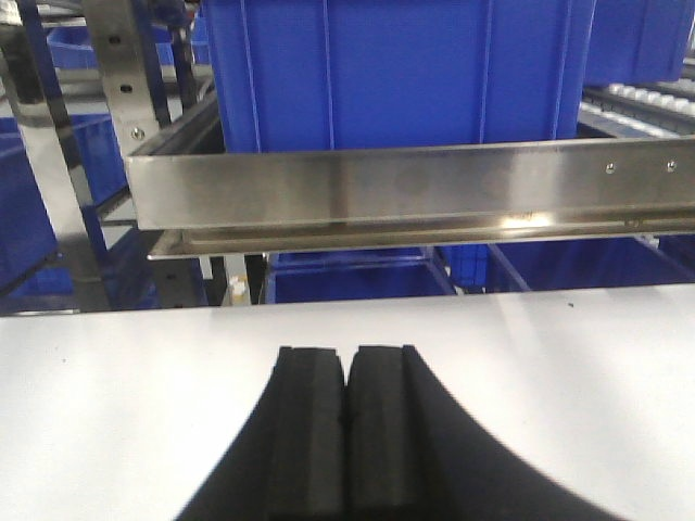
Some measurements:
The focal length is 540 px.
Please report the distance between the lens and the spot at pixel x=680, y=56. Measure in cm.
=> 102.8
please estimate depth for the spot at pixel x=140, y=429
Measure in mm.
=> 442
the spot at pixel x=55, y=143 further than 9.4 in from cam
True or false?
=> True
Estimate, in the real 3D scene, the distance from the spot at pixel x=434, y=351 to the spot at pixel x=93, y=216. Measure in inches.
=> 16.6
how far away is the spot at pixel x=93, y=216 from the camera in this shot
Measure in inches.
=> 25.1
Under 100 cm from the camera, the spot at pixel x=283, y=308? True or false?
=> True
